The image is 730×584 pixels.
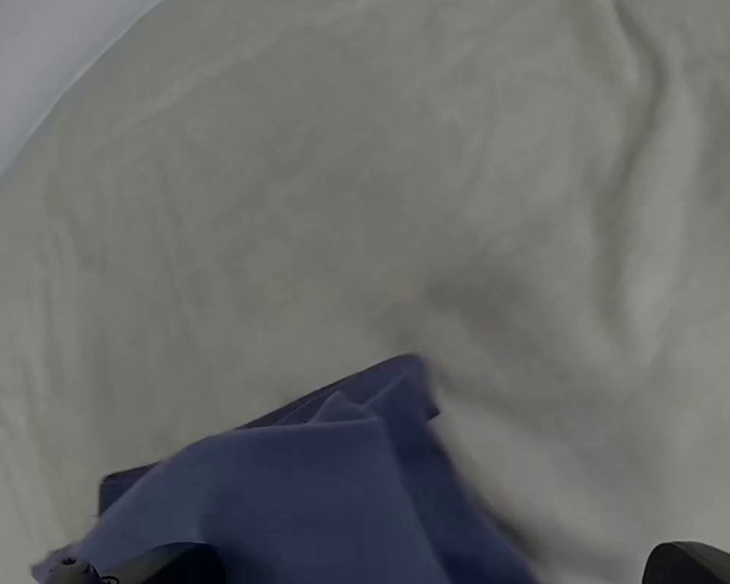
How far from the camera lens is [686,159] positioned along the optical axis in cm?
14.1

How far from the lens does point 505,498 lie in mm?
121

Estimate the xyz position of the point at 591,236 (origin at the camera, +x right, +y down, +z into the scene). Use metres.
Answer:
(0.085, -0.024, 0.145)

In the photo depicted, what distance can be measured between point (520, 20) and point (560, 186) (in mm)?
131

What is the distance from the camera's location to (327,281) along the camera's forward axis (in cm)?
17.9

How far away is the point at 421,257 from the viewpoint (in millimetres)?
168

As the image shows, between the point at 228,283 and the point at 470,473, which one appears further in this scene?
the point at 228,283

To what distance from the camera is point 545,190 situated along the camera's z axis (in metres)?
0.160

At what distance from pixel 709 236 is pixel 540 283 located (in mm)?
74

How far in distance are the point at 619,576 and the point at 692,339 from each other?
0.290 ft

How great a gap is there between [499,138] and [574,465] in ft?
0.463

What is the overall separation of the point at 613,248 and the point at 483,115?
90mm

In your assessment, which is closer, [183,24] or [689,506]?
[689,506]

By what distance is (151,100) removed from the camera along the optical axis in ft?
1.093

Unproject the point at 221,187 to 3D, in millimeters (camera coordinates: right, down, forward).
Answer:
(-83, -61, 232)

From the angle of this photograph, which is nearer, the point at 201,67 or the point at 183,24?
the point at 201,67

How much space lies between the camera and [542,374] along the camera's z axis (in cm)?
13.3

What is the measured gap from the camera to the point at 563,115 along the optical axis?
6.74 inches

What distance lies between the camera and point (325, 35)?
26.7 centimetres

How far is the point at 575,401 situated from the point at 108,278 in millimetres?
270

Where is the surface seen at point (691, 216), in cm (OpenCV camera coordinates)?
(12.7, -3.5, 13.2)

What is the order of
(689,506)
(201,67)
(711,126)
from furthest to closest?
(201,67) > (711,126) > (689,506)

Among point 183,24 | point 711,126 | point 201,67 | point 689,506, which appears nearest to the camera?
point 689,506
